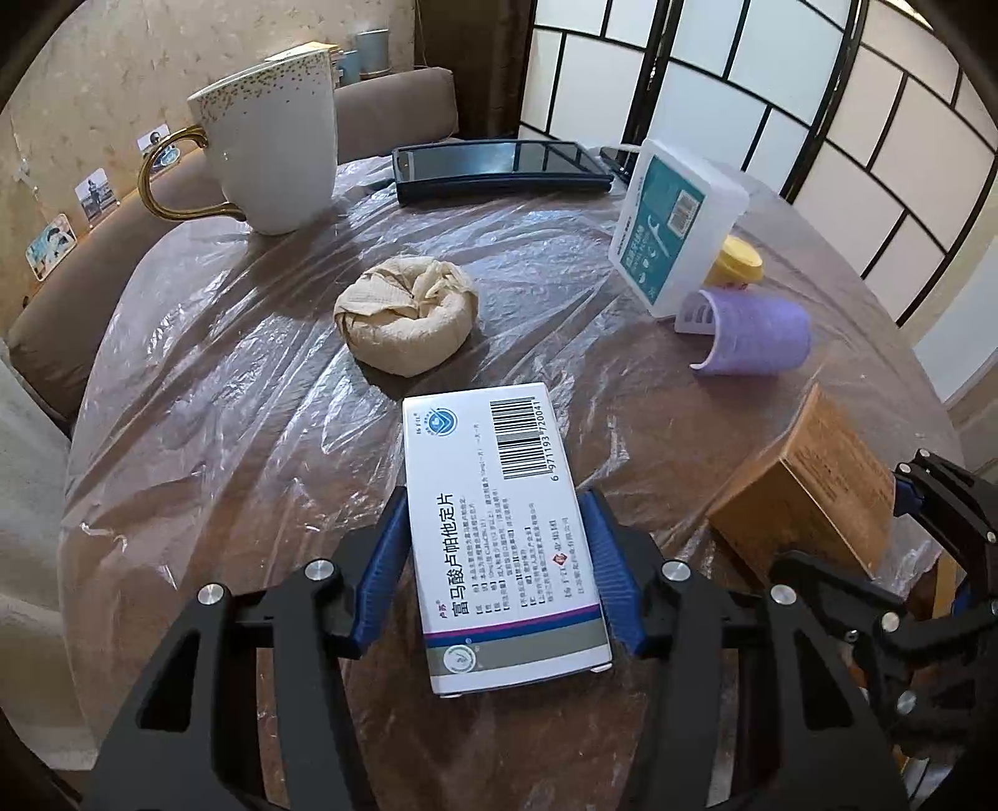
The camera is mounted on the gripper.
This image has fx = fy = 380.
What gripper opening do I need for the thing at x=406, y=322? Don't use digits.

five centimetres

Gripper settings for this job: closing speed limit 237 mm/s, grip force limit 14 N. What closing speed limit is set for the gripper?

The closing speed limit is 237 mm/s.

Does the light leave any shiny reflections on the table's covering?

Yes, there are bright, streaky reflections across the wrinkled clear plastic.

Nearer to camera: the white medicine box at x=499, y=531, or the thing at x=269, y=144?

the white medicine box

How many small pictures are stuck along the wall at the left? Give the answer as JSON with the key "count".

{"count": 3}

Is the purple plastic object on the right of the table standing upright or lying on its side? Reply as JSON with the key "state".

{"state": "lying on its side"}

